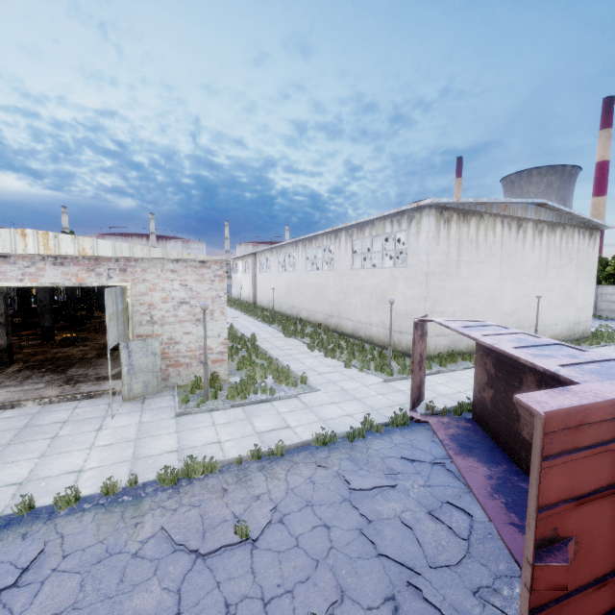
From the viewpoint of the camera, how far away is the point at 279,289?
1419 inches

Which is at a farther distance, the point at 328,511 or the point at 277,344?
the point at 277,344

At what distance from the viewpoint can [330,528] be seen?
5.33m

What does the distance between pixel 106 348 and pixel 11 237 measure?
9.96m

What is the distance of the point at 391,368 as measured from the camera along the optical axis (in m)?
14.8

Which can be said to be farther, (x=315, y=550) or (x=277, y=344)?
(x=277, y=344)

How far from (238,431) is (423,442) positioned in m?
4.98

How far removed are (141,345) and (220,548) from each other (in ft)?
24.7

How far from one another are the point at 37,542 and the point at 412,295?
15849mm

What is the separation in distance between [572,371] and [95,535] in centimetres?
769

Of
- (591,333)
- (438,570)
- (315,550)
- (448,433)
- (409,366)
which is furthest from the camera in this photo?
(591,333)

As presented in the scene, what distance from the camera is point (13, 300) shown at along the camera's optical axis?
73.9 ft

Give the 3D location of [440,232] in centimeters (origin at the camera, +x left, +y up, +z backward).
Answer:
(-679, 385, -1570)

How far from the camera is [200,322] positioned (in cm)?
1240

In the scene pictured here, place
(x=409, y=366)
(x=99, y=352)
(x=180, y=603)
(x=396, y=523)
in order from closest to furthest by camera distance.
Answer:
(x=180, y=603) < (x=396, y=523) < (x=409, y=366) < (x=99, y=352)

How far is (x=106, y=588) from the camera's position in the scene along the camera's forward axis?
427cm

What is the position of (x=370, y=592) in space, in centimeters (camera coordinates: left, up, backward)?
(-87, -393, -424)

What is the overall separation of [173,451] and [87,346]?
48.4ft

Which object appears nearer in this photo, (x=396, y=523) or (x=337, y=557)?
(x=337, y=557)

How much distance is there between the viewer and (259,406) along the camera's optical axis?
1030 cm

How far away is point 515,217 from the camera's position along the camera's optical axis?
18016mm

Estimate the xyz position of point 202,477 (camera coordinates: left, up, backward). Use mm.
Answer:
(2272, -3663, -6641)

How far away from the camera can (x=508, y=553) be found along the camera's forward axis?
190 inches
